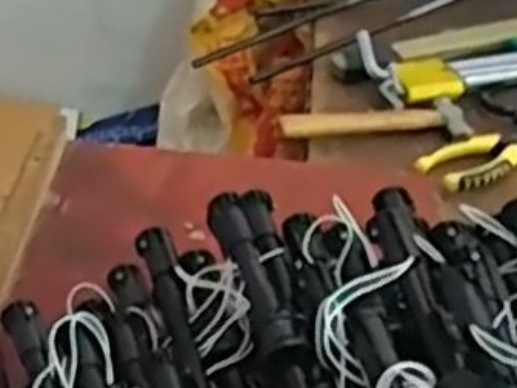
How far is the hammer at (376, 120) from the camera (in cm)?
83.2
